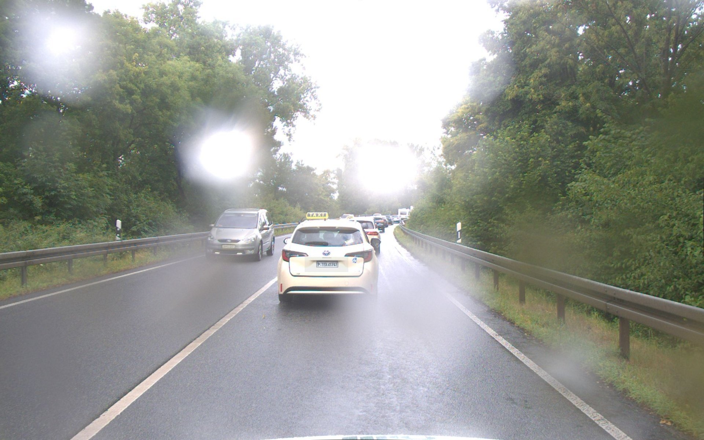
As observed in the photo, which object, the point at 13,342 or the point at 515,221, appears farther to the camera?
the point at 515,221

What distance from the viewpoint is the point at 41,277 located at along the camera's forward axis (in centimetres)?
1422

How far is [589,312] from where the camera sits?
34.4 feet

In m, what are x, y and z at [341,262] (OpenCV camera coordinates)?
(-0.26, 0.71, 9.49)

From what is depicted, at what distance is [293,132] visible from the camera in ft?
223

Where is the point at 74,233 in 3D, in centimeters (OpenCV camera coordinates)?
(-921, 53, 1927)

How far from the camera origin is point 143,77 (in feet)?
79.8

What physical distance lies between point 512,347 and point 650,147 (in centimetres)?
657

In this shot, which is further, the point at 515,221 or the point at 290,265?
the point at 515,221

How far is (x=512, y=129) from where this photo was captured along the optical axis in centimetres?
1952

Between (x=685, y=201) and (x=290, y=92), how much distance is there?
65.9 metres

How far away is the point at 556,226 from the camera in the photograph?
16.8 metres

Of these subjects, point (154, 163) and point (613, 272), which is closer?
point (613, 272)

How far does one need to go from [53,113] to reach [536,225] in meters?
16.0

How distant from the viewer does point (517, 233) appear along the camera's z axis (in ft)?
49.2

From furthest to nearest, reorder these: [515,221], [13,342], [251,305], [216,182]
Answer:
[216,182], [515,221], [251,305], [13,342]

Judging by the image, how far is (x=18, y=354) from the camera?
257 inches

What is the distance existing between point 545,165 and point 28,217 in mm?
16562

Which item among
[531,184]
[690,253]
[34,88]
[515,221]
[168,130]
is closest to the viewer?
[690,253]

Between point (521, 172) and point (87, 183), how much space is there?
14900 mm

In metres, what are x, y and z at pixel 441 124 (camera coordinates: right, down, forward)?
(3.96, -4.15, 28.01)

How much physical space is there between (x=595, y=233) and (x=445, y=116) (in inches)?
676

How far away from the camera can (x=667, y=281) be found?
8.38 metres
